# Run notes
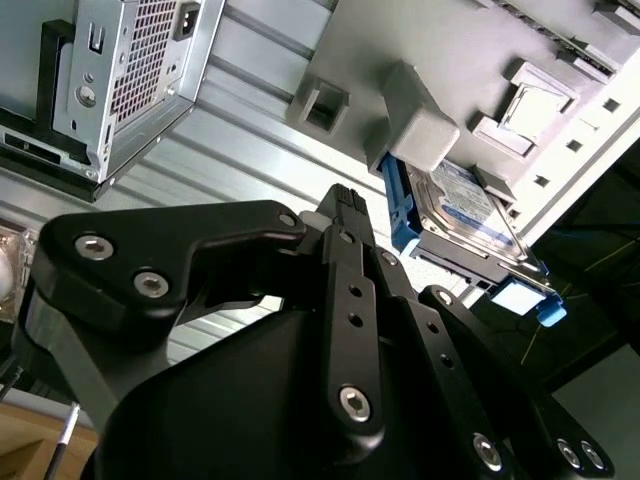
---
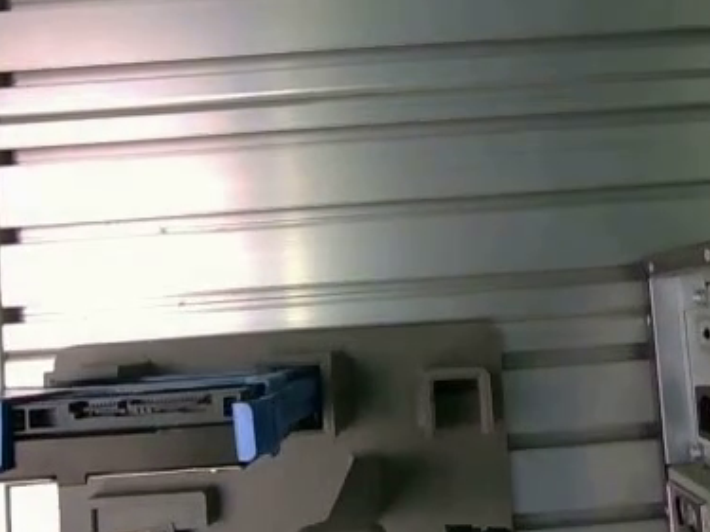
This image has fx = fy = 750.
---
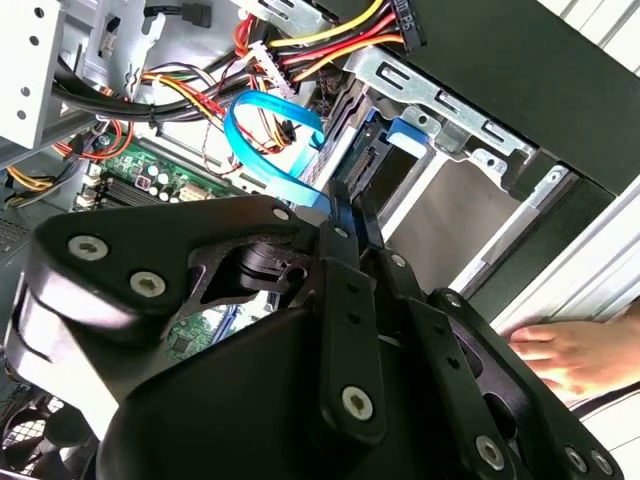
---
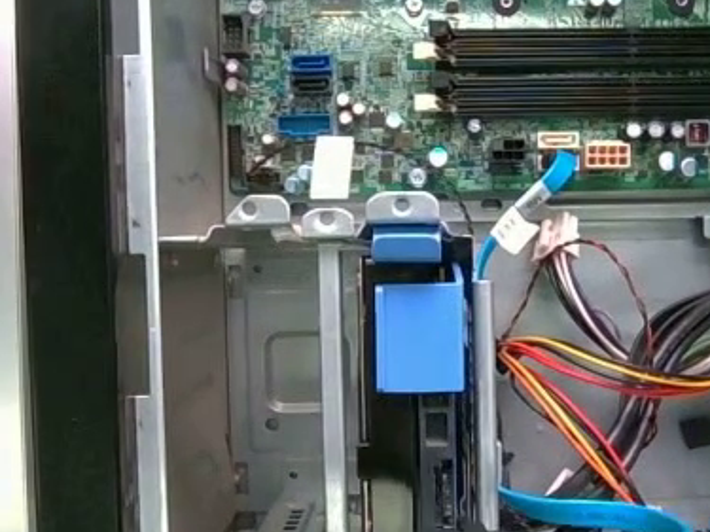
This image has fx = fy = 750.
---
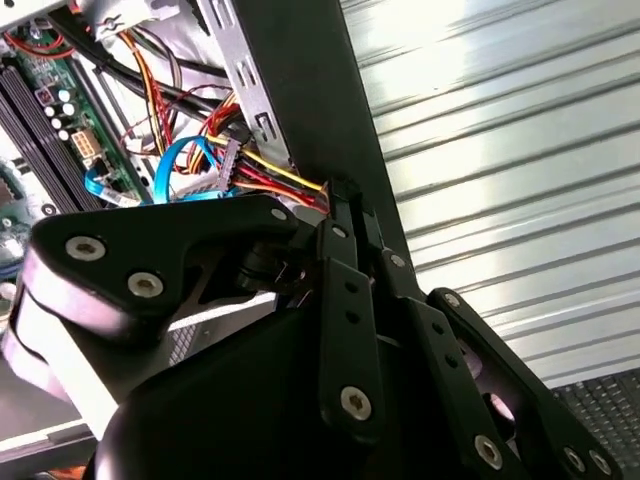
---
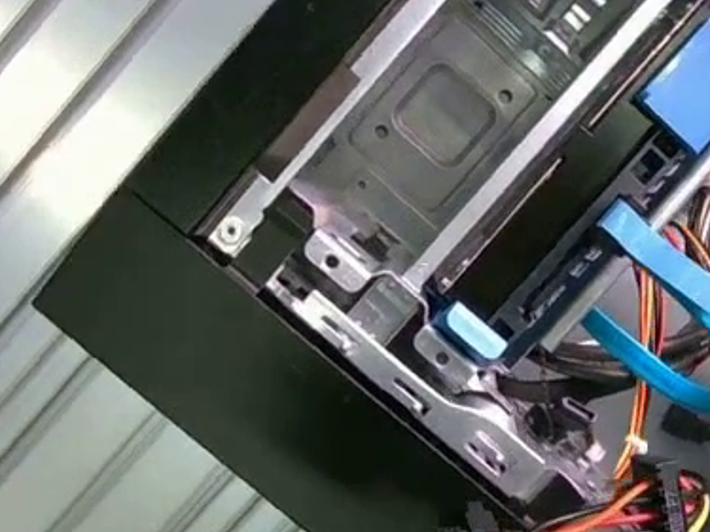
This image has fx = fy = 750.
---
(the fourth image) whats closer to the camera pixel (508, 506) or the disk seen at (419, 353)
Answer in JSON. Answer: {"estimate": "disk seen at (419, 353)"}
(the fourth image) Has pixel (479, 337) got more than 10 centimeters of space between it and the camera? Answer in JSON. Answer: {"estimate": true}
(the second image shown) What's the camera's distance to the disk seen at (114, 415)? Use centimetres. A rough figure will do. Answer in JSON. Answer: {"estimate_cm": 22}
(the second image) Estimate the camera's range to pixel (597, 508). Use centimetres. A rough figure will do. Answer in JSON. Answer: {"estimate_cm": 36}
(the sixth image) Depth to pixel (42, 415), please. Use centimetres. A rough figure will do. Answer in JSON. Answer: {"estimate_cm": 36}
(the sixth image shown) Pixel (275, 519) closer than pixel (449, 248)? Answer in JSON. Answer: {"estimate": false}
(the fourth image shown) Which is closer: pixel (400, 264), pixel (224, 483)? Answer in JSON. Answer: {"estimate": "pixel (400, 264)"}
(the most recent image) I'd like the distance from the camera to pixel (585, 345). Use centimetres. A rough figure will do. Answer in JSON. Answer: {"estimate_cm": 26}
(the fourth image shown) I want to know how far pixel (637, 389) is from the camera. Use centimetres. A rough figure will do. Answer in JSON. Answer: {"estimate_cm": 25}
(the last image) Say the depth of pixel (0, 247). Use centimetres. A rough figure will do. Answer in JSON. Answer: {"estimate_cm": 36}
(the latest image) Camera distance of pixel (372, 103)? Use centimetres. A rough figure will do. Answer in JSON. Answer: {"estimate_cm": 33}
